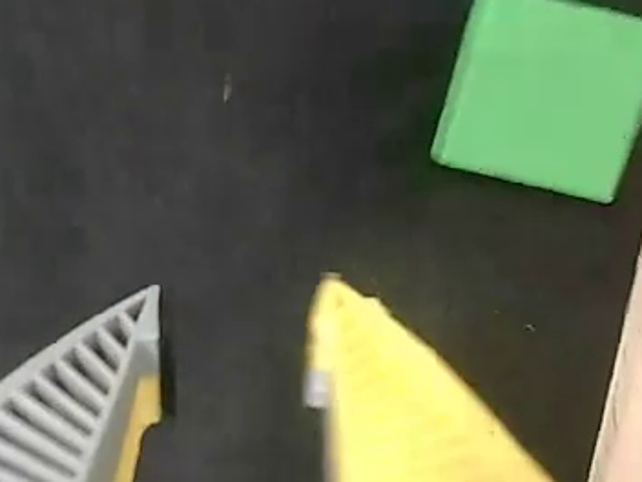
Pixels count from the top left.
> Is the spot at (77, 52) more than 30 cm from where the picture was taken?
no
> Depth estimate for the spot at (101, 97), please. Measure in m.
Somewhere near 0.164 m.
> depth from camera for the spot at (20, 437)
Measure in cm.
Depth: 9.4 cm.
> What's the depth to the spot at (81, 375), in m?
Its depth is about 0.111 m.
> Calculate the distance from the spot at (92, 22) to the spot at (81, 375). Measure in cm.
~8.0 cm
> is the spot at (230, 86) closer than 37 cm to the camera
yes
